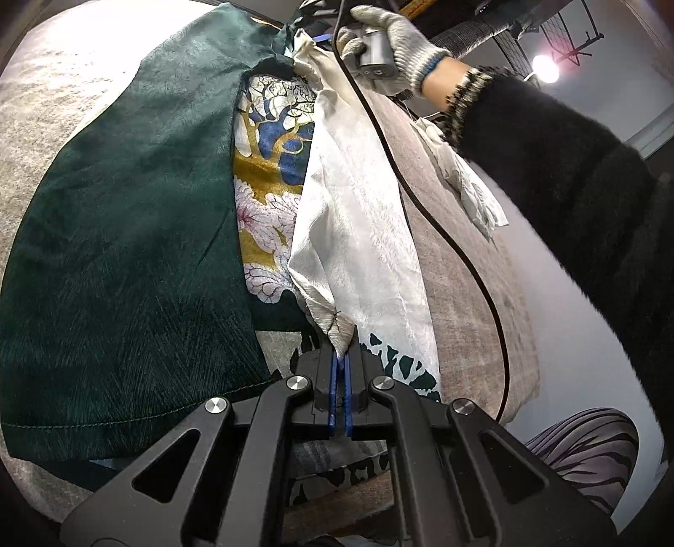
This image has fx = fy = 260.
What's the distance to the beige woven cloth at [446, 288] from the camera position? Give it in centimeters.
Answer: 23.3 centimeters
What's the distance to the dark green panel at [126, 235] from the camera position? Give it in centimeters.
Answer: 7.8 centimeters
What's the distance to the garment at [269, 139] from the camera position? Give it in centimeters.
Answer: 15.6 centimeters
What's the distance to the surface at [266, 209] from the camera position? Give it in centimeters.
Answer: 13.1 centimeters
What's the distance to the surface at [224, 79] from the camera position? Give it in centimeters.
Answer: 15.0 centimeters
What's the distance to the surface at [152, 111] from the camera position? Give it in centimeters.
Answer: 10.5 centimeters
